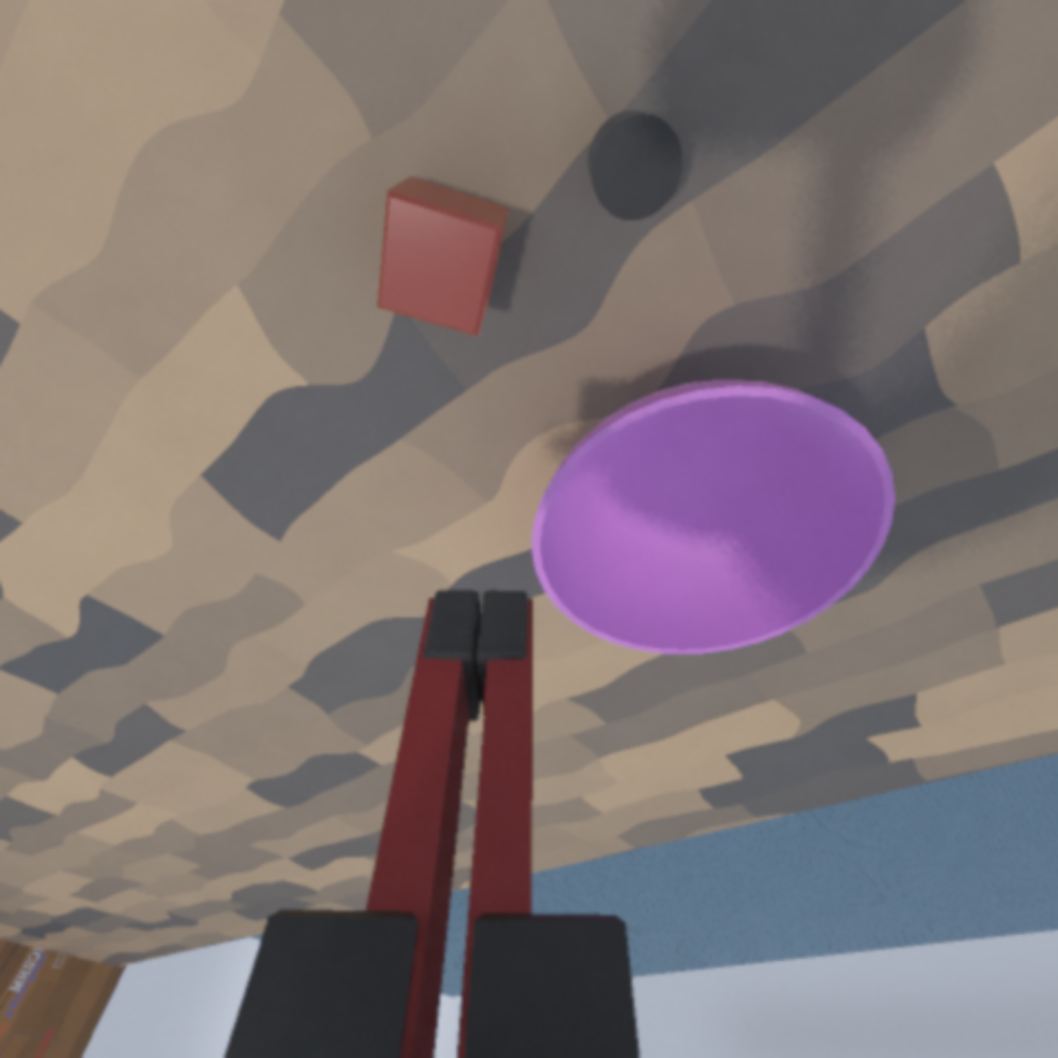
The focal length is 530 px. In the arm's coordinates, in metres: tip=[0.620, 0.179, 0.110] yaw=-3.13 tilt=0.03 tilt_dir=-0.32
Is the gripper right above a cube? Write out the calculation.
Cube: at (439, 254)
Where the gripper would land: (518, 374)
Error right in the image ~ -0.019 m
Error up in the image ~ 0.049 m
Image right, in the arm's axes = (cos(yaw), sin(yaw)) = (cos(-3.13), sin(-3.13)) = (-1.000, -0.012)
Image up, in the arm's axes = (-sin(yaw), cos(yaw)) = (0.012, -1.000)
Move = error right * image right + error up * image up = -0.019 * (-1.000, -0.012) + 0.049 * (0.012, -1.000) = (0.020, -0.049) m
Goal = tip + move = (0.620, 0.179) + (0.020, -0.049) = (0.640, 0.130) m
Length of the move = sqrt(0.020**2 + (-0.049)**2) = 0.053 m
Lined up (within 0.02 m)? 0.053 >= 0.02, so no
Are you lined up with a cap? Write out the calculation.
Cap: at (635, 164)
Where the gripper would land: (518, 374)
Error right in the image ~ 0.034 m
Error up in the image ~ 0.070 m
Image right, in the arm's axes = (cos(yaw), sin(yaw)) = (cos(-3.13), sin(-3.13)) = (-1.000, -0.012)
Image up, in the arm's axes = (-sin(yaw), cos(yaw)) = (0.012, -1.000)
Move = error right * image right + error up * image up = 0.034 * (-1.000, -0.012) + 0.070 * (0.012, -1.000) = (-0.033, -0.070) m
Goal = tip + move = (0.620, 0.179) + (-0.033, -0.070) = (0.587, 0.109) m
Length of the move = sqrt((-0.033)**2 + (-0.070)**2) = 0.077 m
Lined up (within 0.02 m)? 0.077 >= 0.02, so no
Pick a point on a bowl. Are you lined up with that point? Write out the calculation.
Bowl: at (713, 516)
Where the gripper would land: (518, 374)
Error right in the image ~ 0.087 m
Error up in the image ~ -0.065 m
Image right, in the arm's axes = (cos(yaw), sin(yaw)) = (cos(-3.13), sin(-3.13)) = (-1.000, -0.012)
Image up, in the arm's axes = (-sin(yaw), cos(yaw)) = (0.012, -1.000)
Move = error right * image right + error up * image up = 0.087 * (-1.000, -0.012) + (-0.065) * (0.012, -1.000) = (-0.088, 0.064) m
Goal = tip + move = (0.620, 0.179) + (-0.088, 0.064) = (0.532, 0.243) m
Length of the move = sqrt((-0.088)**2 + 0.064**2) = 0.109 m
Lined up (within 0.02 m)? 0.109 >= 0.02, so no
